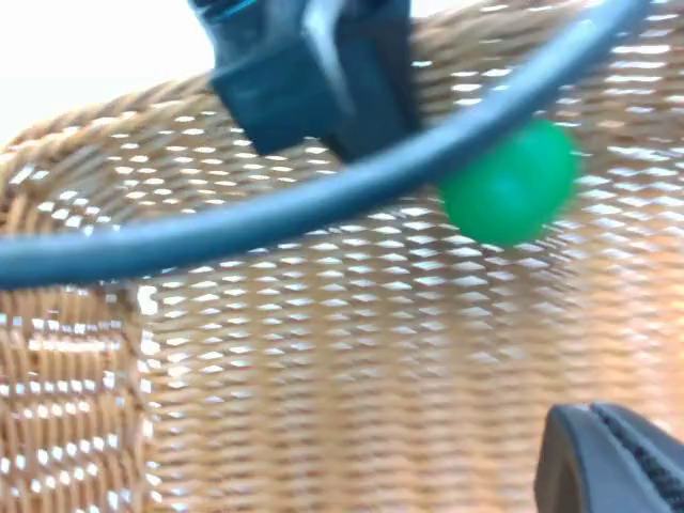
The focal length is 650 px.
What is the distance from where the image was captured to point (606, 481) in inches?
3.59

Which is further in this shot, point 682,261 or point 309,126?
point 682,261

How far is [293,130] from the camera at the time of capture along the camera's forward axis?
0.12 m

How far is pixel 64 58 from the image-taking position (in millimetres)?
360

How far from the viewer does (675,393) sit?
28.2 centimetres

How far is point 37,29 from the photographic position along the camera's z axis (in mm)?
363

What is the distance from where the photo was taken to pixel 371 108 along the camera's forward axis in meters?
0.18

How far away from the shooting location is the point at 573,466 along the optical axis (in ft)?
0.33

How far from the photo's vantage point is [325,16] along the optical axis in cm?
11.9

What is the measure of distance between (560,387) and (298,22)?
8.90 inches

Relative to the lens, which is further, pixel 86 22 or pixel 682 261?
pixel 86 22

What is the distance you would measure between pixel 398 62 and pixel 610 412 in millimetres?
102

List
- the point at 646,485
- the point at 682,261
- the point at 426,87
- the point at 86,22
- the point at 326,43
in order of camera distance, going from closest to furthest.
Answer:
the point at 646,485
the point at 326,43
the point at 426,87
the point at 682,261
the point at 86,22

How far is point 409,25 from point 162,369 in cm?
21.4

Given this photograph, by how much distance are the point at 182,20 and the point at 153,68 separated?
30mm

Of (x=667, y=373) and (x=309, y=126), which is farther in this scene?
(x=667, y=373)

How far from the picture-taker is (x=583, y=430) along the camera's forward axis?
0.347 feet

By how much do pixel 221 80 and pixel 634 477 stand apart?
0.09m

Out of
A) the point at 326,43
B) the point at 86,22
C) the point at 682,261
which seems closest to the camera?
the point at 326,43

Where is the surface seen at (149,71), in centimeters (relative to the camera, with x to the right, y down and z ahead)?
(-10.3, -11.0, 35.3)

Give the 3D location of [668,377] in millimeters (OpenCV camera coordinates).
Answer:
(141, 44, 284)

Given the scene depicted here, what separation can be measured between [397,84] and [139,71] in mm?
225

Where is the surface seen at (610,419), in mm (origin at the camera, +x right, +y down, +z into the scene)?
(46, 25, 112)
